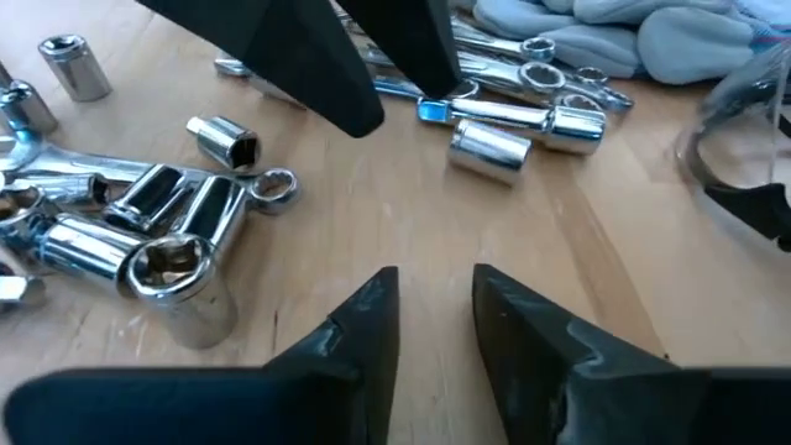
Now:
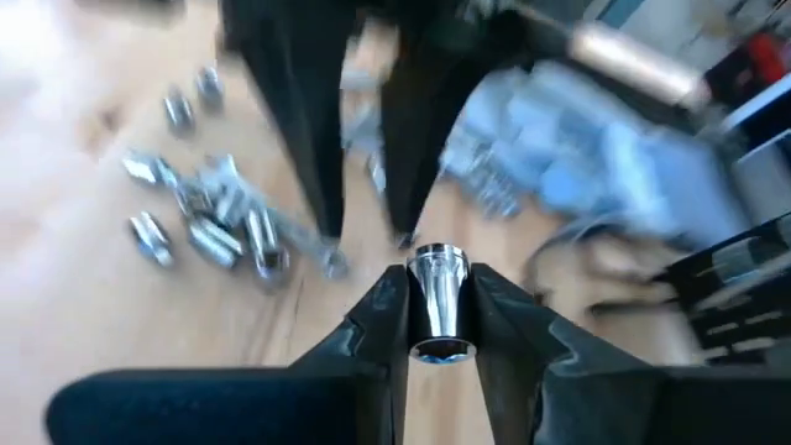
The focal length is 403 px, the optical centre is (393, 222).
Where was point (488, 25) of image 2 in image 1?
out of view
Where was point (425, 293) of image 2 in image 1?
moved
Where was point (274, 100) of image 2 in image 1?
moved
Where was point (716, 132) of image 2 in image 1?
out of view
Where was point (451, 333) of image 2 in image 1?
moved
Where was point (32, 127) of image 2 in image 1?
out of view
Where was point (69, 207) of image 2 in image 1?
out of view
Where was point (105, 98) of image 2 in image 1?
out of view
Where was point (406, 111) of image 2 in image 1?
moved
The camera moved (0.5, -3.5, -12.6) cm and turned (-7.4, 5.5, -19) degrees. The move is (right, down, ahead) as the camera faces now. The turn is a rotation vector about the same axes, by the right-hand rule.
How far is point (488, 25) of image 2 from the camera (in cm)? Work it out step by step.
Same point in image 1: out of view, so can't triangulate
Depth by eye ~ 15.6 cm
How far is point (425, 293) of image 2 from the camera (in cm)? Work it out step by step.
Same point in image 1: it moved, so can't triangulate
Depth by eye ~ 9.7 cm
